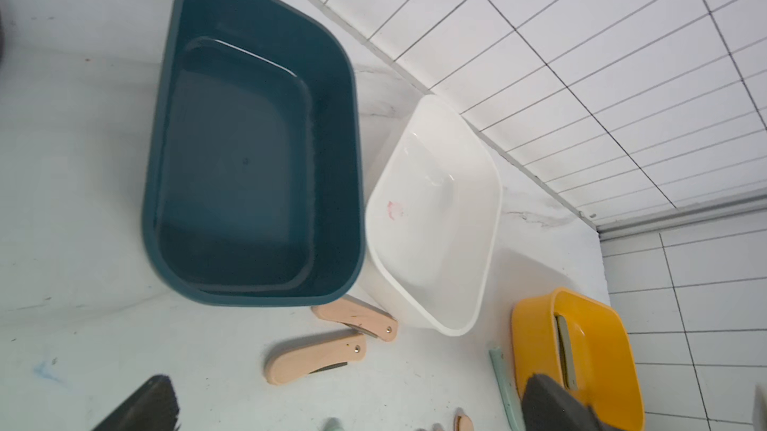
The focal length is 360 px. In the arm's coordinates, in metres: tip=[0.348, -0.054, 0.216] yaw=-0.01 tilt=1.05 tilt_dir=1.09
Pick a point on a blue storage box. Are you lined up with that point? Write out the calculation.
Blue storage box: pixel (254, 235)
Going straight down, the gripper lands at: (154, 369)
Offset right in the image ≈ 0.060 m
Offset up in the image ≈ 0.096 m
Image right, in the arm's axes = (cos(yaw), sin(yaw)) = (cos(-0.01), sin(-0.01)) = (1.000, -0.010)
Image up, in the arm's axes = (-sin(yaw), cos(yaw)) = (0.010, 1.000)
Move = offset right × image right + offset up × image up = 0.060 × (1.000, -0.010) + 0.096 × (0.010, 1.000) = (0.061, 0.095) m
New position = tip + move = (0.348, -0.054) + (0.061, 0.095) = (0.409, 0.041) m
Distance to move = √(0.061² + 0.095²) = 0.113 m
Lined up (within 0.02 m)? 0.113 ≥ 0.02, so no
